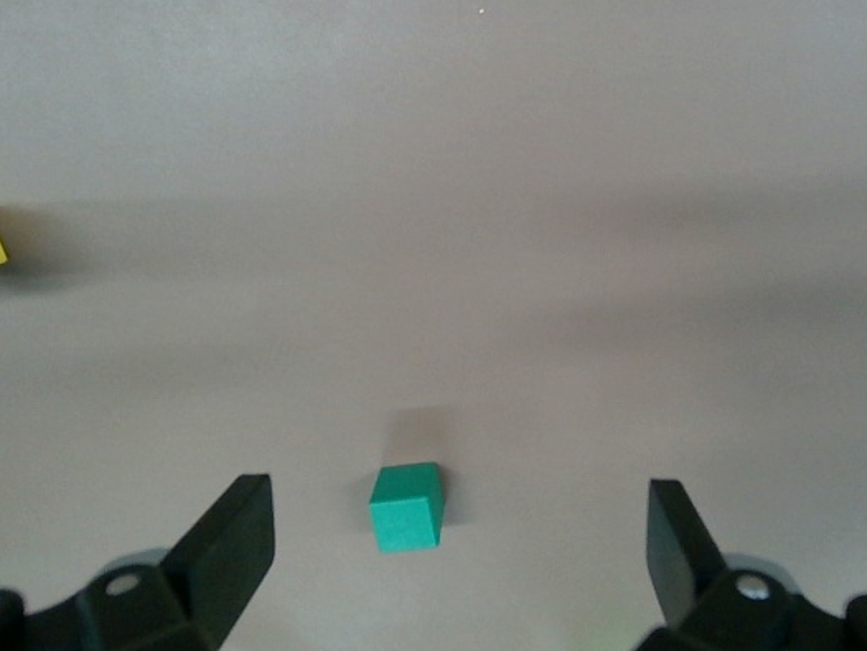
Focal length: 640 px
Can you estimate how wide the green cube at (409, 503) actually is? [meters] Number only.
0.059
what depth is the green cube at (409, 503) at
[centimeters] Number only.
50.0
